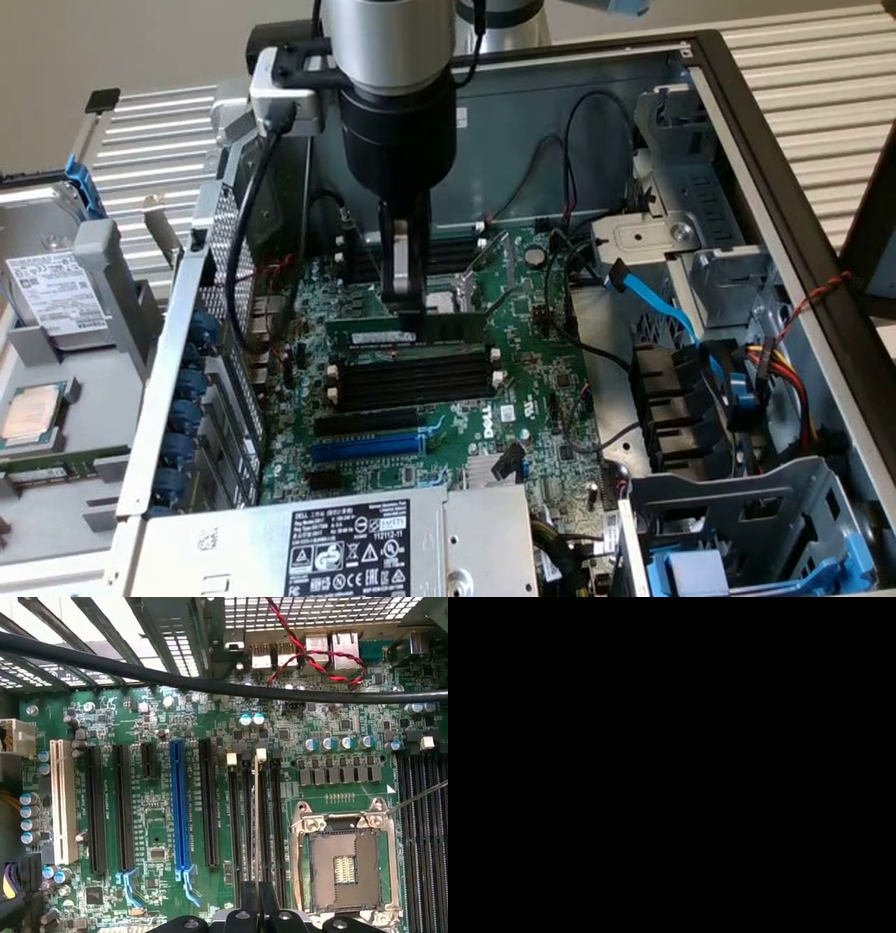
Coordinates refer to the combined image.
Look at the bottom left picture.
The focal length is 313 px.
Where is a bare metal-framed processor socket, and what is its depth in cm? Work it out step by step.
Location: (344, 866)
Endpoints: (290, 867), (396, 862)
Span in pixels = sqrt((396 - 290)^2 + (867 - 862)^2) = 106 px
Physical span ≈ 7.8 cm
Depth = focal length * physical span / span in pixels = 313 * 7.8 / 106 = 23.0 cm
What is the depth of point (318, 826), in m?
0.222
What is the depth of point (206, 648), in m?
0.181
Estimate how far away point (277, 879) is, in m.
0.224
